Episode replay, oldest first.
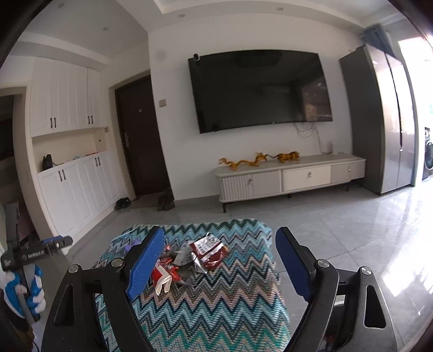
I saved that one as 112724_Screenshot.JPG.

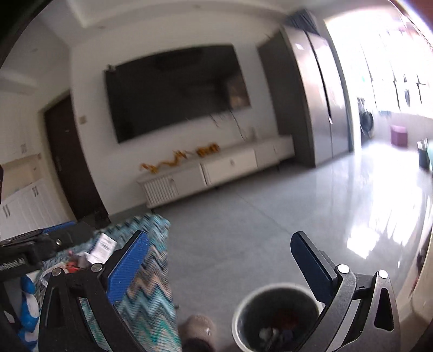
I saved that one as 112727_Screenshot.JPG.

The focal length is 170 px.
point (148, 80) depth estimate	1.37 meters.
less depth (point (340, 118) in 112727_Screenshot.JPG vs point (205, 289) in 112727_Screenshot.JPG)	Point (205, 289) in 112727_Screenshot.JPG.
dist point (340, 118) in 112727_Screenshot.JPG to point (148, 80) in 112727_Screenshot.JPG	2.38 meters.
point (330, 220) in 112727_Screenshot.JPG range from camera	0.92 meters.
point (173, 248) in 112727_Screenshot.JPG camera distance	1.07 meters.
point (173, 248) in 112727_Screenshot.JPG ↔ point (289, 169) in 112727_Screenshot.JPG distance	1.55 meters.
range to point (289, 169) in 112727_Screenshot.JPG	1.89 meters.
